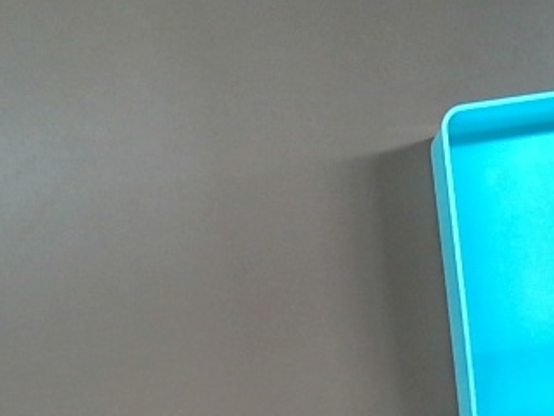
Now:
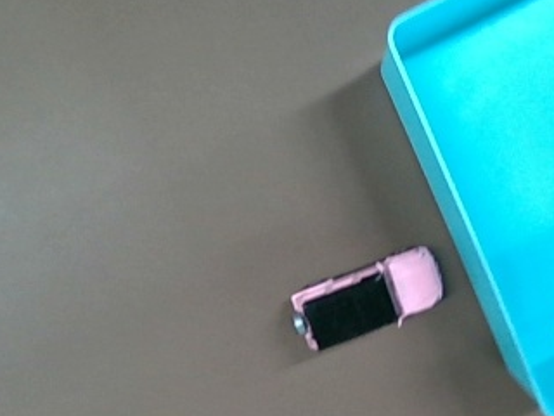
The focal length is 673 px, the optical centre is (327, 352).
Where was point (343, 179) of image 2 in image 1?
[366, 236]
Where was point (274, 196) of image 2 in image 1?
[296, 233]
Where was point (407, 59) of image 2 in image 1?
[455, 145]
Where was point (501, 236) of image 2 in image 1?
[498, 335]
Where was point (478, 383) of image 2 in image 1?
out of view
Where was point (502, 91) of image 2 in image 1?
[539, 200]
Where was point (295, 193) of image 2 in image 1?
[317, 235]
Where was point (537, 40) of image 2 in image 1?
out of view
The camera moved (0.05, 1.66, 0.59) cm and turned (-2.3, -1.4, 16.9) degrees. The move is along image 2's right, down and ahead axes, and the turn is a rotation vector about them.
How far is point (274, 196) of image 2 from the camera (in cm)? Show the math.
Match in image 1: (296, 233)
Lens distortion: small
Corrected for the turn = (296, 233) rotated by (2.3, 1.4, -16.9) degrees = (275, 217)
Disparity in y = 217 - 196 = 21 px
Pixels from centre = 217 - 352 = -135 px
Depth = (focal length × move down - pixels from centre × move ahead) / disparity = (673 × 1.66 - (-135) × 0.59) / 21 = (1117.18 - (-79.65)) / 21 = 1196.83 / 21 = 57.0 cm
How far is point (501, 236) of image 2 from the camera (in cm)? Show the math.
Match in image 1: (498, 335)
Lens distortion: small
Corrected for the turn = (498, 335) rotated by (2.3, 1.4, -16.9) degrees = (500, 256)
Disparity in y = 256 - 236 = 20 px
Pixels from centre = 256 - 352 = -96 px
Depth = (focal length × move down - pixels from centre × move ahead) / disparity = (673 × 1.66 - (-96) × 0.59) / 20 = (1117.18 - (-56.64)) / 20 = 1173.82 / 20 = 58.7 cm
